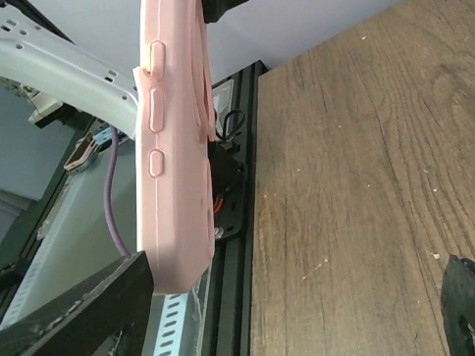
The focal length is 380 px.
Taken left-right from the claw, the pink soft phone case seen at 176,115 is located 3.5 cm left.
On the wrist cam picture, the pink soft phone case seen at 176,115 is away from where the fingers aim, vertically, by 3.4 cm up.
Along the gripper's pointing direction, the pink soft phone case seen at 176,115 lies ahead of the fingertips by 2.6 cm.
